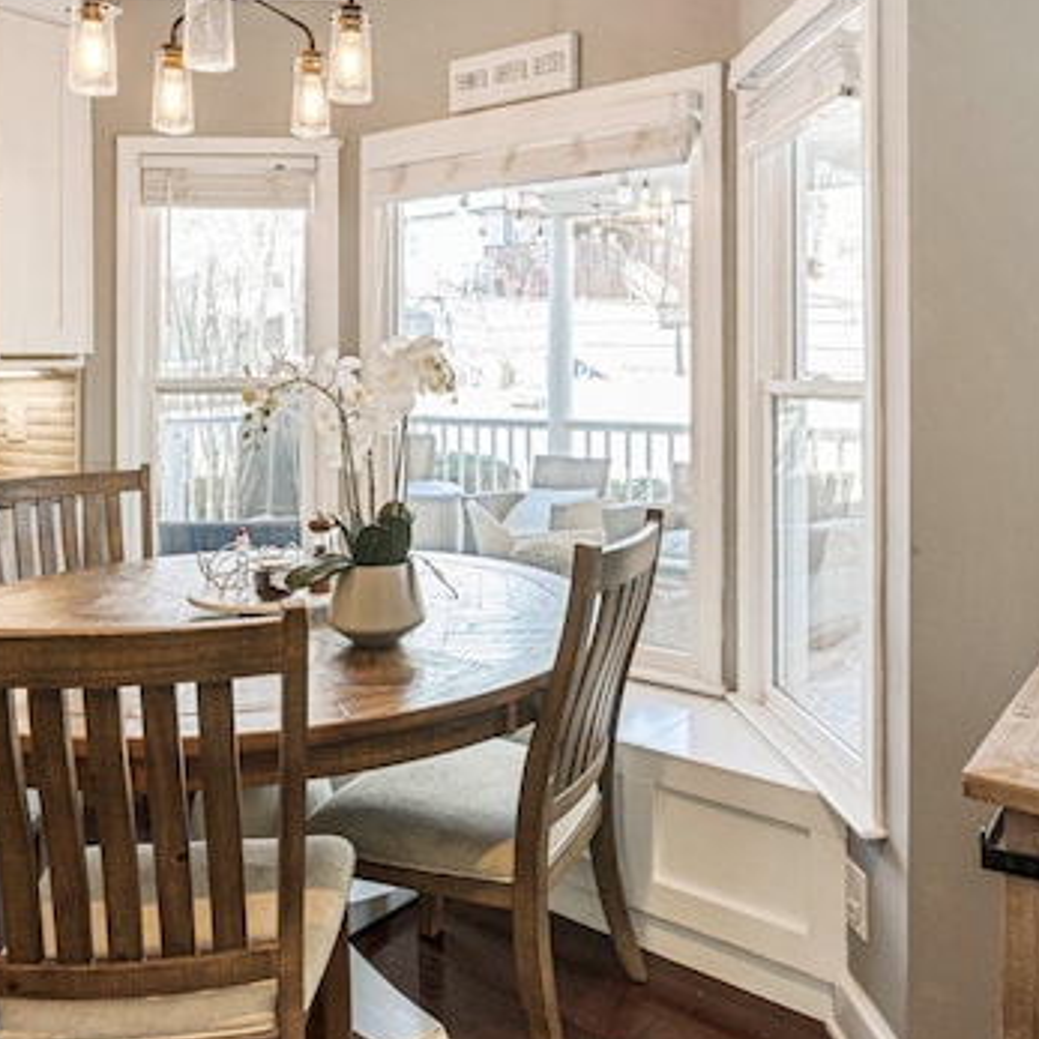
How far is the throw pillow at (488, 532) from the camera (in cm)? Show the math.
Edge pixels: (464, 502), (518, 547)
True span ≈ 22.5 cm
Apparent span = √((518 − 464)² + (547 − 502)²) = 70 px
Focal length ≈ 1080 px
Depth = focal length × true span / apparent span = 1080 × 22.5 / 70 = 347.1 cm
